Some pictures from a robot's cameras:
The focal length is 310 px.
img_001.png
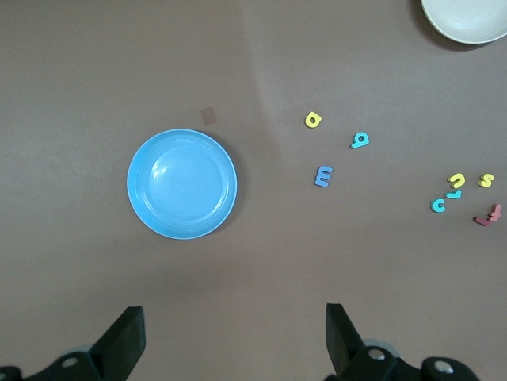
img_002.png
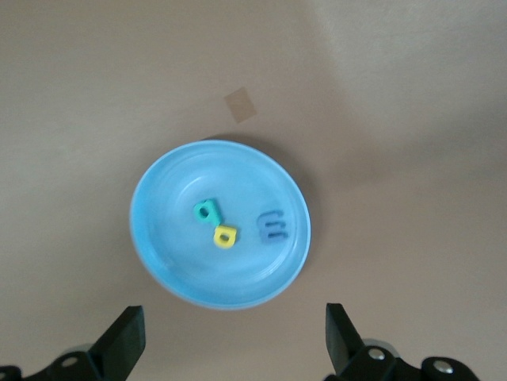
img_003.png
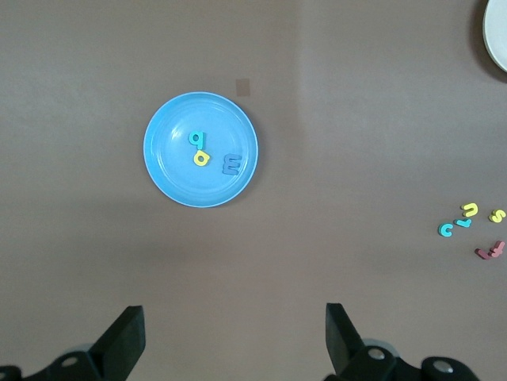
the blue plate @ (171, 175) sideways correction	Left: 14 cm
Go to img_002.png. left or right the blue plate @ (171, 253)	Left
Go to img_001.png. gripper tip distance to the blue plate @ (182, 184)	43 cm
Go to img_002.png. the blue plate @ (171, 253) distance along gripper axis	20 cm
